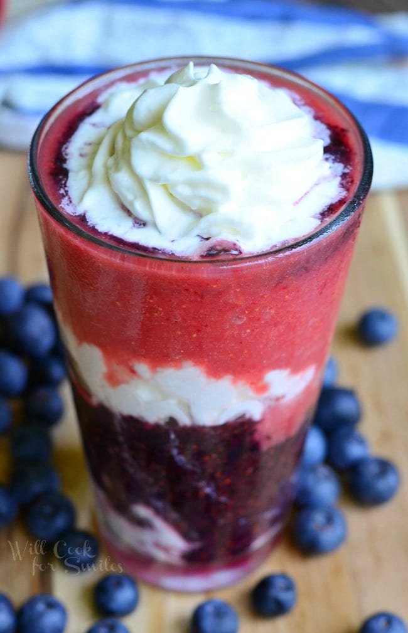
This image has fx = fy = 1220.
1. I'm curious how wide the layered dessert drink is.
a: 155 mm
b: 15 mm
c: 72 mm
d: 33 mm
c
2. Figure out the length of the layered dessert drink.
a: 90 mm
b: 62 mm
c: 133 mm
c
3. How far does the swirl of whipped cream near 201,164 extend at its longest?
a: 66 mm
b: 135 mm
a
